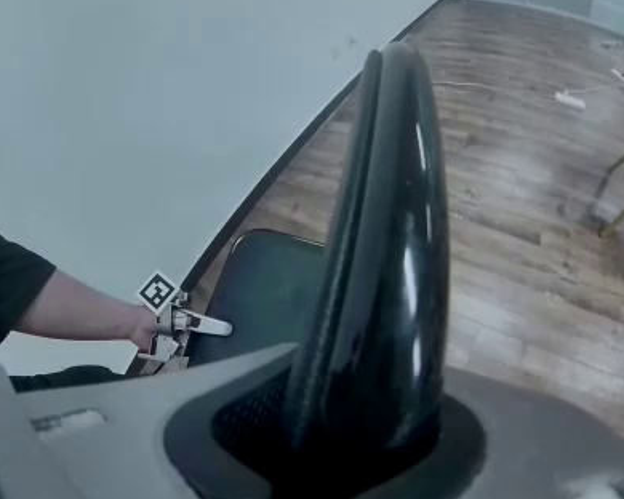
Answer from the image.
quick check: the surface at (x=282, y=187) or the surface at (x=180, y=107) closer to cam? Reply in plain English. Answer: The surface at (x=180, y=107) is the nearer one.
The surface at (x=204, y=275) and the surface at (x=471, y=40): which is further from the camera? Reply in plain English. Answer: The surface at (x=471, y=40).
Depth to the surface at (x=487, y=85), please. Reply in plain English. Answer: I'd say 1187 millimetres.
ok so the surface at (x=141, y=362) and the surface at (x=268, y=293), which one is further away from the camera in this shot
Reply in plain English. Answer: The more distant is the surface at (x=141, y=362).
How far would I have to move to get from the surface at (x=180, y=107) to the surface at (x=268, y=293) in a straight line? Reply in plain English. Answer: Close to 827 millimetres.
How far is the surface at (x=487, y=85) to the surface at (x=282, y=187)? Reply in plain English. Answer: About 1572 millimetres.
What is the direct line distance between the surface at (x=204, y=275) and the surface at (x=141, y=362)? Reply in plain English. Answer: Estimated: 543 millimetres.
